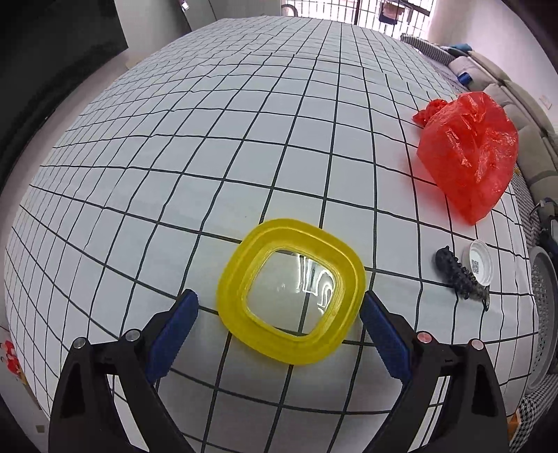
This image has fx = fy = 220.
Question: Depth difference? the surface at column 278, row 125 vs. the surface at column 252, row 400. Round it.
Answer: Just about 9 cm.

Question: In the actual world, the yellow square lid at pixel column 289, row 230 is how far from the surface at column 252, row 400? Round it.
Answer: The distance is about 11 cm.

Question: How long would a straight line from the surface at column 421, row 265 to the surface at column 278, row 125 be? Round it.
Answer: Best guess: 17 cm.

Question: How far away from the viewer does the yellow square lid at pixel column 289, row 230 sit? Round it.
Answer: Approximately 13 cm.

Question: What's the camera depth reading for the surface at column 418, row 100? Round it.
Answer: Around 22 cm.

